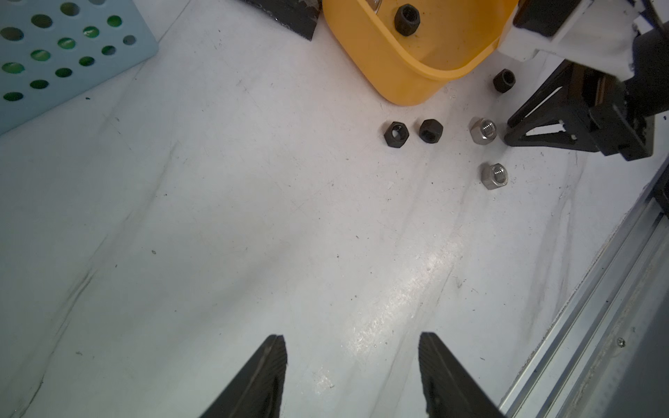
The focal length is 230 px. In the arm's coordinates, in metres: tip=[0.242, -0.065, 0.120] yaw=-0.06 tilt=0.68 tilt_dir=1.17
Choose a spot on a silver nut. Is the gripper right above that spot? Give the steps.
Silver nut: pixel (493, 175)
Where the gripper would land: (310, 294)
Offset right in the picture ≈ 0.191 m
Offset up in the picture ≈ 0.109 m
Picture right, in the arm's axes = (cos(yaw), sin(yaw)) = (cos(-0.06), sin(-0.06)) = (0.998, -0.060)
Picture up, in the arm's axes = (-sin(yaw), cos(yaw)) = (0.060, 0.998)
Move = offset right · picture right + offset up · picture up = 0.191 · (0.998, -0.060) + 0.109 · (0.060, 0.998) = (0.197, 0.097) m
Target = tip + move = (0.242, -0.065) + (0.197, 0.097) = (0.439, 0.032) m
Distance to move = √(0.197² + 0.097²) = 0.220 m
Lined up (within 0.02 m)? 0.220 ≥ 0.02, so no
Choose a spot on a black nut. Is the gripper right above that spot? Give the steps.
Black nut: pixel (395, 135)
Where the gripper would land: (310, 294)
Offset right in the picture ≈ 0.082 m
Offset up in the picture ≈ 0.141 m
Picture right, in the arm's axes = (cos(yaw), sin(yaw)) = (cos(-0.06), sin(-0.06)) = (0.998, -0.060)
Picture up, in the arm's axes = (-sin(yaw), cos(yaw)) = (0.060, 0.998)
Move = offset right · picture right + offset up · picture up = 0.082 · (0.998, -0.060) + 0.141 · (0.060, 0.998) = (0.090, 0.136) m
Target = tip + move = (0.242, -0.065) + (0.090, 0.136) = (0.332, 0.071) m
Distance to move = √(0.090² + 0.136²) = 0.163 m
Lined up (within 0.02 m)? 0.163 ≥ 0.02, so no
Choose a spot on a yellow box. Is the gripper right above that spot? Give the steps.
Yellow box: pixel (407, 66)
Where the gripper would land: (310, 294)
Offset right in the picture ≈ 0.062 m
Offset up in the picture ≈ 0.163 m
Picture right, in the arm's axes = (cos(yaw), sin(yaw)) = (cos(-0.06), sin(-0.06)) = (0.998, -0.060)
Picture up, in the arm's axes = (-sin(yaw), cos(yaw)) = (0.060, 0.998)
Move = offset right · picture right + offset up · picture up = 0.062 · (0.998, -0.060) + 0.163 · (0.060, 0.998) = (0.072, 0.159) m
Target = tip + move = (0.242, -0.065) + (0.072, 0.159) = (0.314, 0.094) m
Distance to move = √(0.072² + 0.159²) = 0.175 m
Lined up (within 0.02 m)? 0.175 ≥ 0.02, so no
